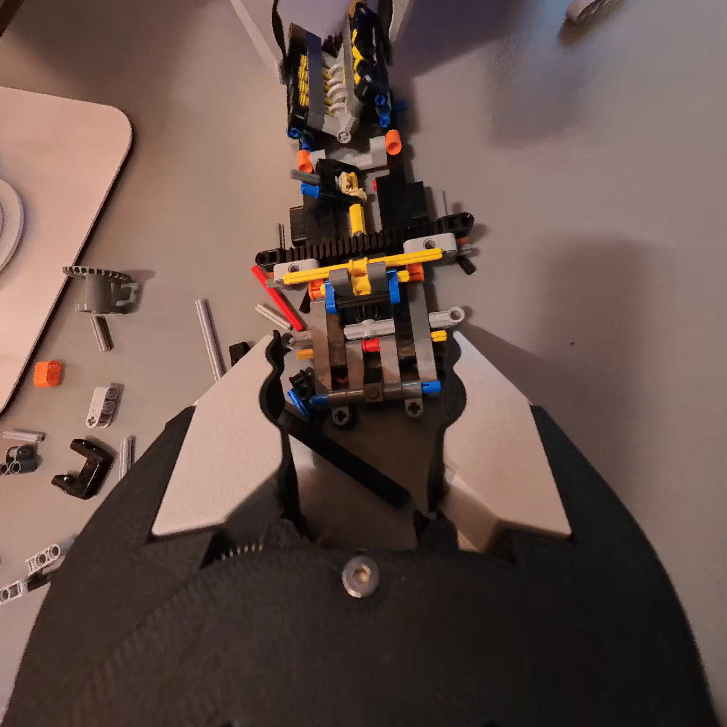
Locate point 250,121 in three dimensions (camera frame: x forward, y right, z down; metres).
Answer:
(0.192, -0.071, -0.152)

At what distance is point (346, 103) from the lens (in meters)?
0.152

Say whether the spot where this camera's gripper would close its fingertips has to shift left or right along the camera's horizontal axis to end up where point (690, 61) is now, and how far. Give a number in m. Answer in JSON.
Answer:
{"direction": "right", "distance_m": 0.168}

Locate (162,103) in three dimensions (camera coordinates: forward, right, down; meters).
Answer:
(0.205, -0.136, -0.175)

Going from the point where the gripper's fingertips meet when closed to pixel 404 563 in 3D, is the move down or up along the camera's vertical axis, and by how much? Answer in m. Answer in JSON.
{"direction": "down", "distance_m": 0.049}

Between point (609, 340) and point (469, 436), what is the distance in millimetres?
110

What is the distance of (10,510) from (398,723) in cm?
24.5

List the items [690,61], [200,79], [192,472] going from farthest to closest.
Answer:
[200,79] → [690,61] → [192,472]

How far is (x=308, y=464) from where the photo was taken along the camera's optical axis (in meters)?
0.152

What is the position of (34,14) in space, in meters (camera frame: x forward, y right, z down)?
(0.240, -0.259, -0.274)

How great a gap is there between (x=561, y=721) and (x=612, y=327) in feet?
0.498

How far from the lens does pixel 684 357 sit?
0.135 metres

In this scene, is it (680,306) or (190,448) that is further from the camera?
(680,306)

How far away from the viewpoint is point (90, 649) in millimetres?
45

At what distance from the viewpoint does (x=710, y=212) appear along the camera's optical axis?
14.3 cm

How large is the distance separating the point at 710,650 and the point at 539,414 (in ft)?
0.430

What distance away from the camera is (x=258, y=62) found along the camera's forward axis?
0.653 feet

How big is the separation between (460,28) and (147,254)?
231 millimetres

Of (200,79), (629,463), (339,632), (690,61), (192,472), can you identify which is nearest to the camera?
(339,632)

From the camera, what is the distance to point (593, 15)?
0.169 m

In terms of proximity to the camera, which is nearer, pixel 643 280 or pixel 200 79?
pixel 643 280

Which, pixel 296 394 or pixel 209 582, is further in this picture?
pixel 296 394

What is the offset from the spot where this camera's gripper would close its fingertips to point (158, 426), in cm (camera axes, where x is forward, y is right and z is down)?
(1.5, -11.2, 5.0)

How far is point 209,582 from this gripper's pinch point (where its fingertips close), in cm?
11.7

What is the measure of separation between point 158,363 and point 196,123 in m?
0.158

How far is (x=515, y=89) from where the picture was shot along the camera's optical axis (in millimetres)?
169

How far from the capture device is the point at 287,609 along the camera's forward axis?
0.045 meters
